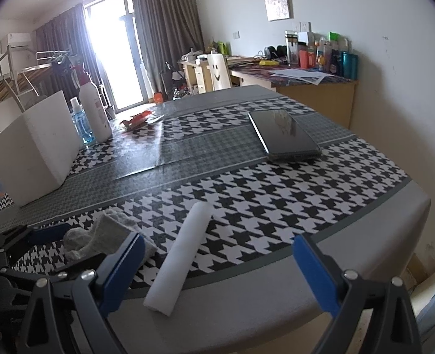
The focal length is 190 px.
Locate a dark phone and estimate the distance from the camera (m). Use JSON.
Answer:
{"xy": [283, 135], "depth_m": 0.245}

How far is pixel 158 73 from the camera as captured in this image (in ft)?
9.909

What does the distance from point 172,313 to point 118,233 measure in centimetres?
8.9

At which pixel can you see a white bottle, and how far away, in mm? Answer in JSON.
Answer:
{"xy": [95, 110], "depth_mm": 332}

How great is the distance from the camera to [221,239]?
15.0 centimetres

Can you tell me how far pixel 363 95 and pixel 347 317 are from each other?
1052mm

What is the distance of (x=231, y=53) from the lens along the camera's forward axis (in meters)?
2.026

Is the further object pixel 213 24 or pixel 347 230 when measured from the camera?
pixel 213 24

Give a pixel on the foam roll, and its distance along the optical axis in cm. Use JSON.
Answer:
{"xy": [184, 250], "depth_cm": 13.6}

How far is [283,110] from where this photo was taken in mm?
319

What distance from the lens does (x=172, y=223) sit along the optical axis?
168mm

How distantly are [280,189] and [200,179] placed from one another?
0.088 m

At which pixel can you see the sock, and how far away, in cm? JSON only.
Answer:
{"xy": [101, 234], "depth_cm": 15.0}

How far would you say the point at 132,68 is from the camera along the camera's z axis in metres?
2.977

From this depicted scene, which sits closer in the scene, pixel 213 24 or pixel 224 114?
pixel 224 114

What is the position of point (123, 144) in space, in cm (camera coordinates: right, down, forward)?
(-17.8, -6.2, 32.4)

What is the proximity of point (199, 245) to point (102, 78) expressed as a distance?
3915mm

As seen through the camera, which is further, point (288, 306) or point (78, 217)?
point (78, 217)

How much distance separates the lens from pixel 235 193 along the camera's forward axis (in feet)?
0.619

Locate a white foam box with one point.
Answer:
[36,151]

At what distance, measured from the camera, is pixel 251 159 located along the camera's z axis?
23.1 cm

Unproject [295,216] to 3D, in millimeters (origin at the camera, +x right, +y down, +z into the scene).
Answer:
(70, 34, 157)
